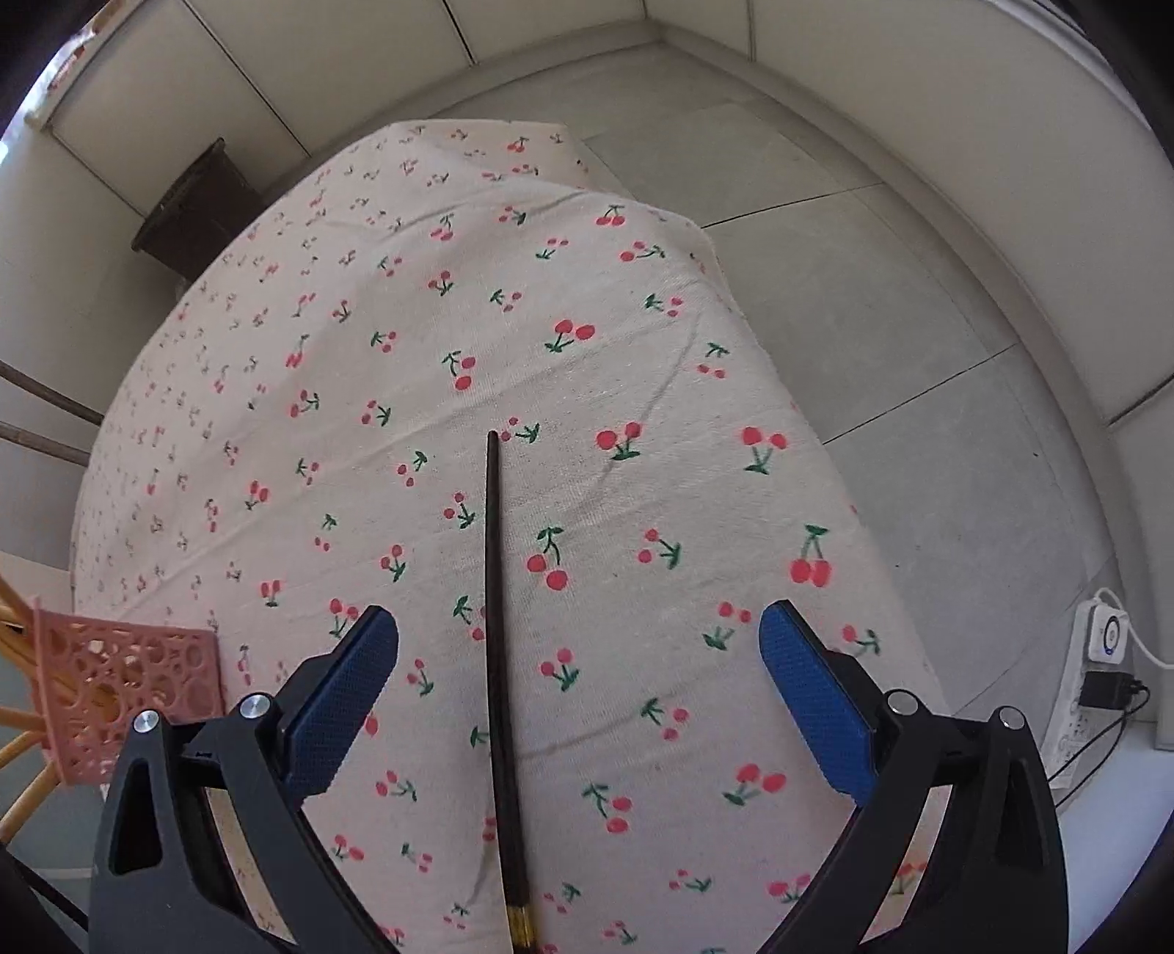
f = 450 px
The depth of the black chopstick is 10.6 centimeters.
